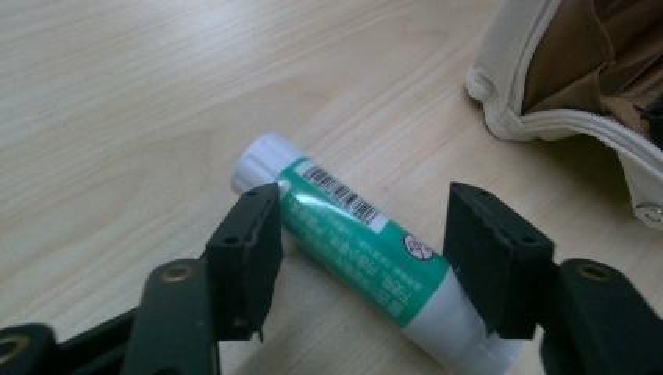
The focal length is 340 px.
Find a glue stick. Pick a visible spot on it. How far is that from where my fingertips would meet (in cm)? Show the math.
Where the fingertips would meet: pixel (360, 210), depth ~ 11.4 cm
Glue stick: pixel (399, 274), depth ~ 10.1 cm
Ahead = object depth - fingertip depth = 10.1 - 11.4 = -1.3 cm
Right of the fingertips ~ 1.1 cm
Down from the fingertips ~ 1.8 cm
Total distance = sqrt(ahead**2 + right**2 + down**2) = sqrt((-1.3)**2 + 1.1**2 + 1.8**2) = 2.5 cm
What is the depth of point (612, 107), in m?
0.105
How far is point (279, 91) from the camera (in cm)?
15.8
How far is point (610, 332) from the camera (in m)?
0.052
